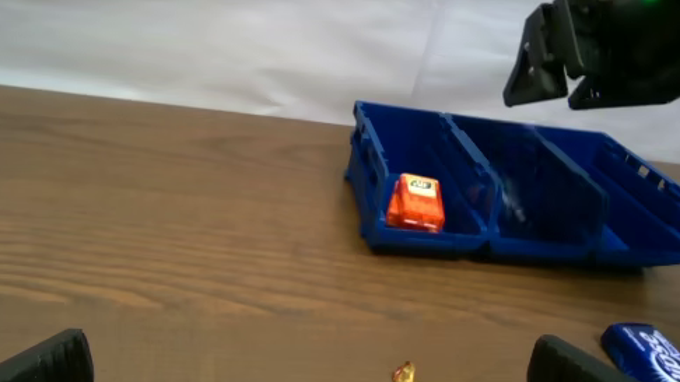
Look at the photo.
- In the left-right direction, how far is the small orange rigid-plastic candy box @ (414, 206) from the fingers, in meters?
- Right by 0.079 meters
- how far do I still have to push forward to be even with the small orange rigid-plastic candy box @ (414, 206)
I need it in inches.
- 10.9 inches
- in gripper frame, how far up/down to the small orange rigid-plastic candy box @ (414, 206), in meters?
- Down by 0.108 meters
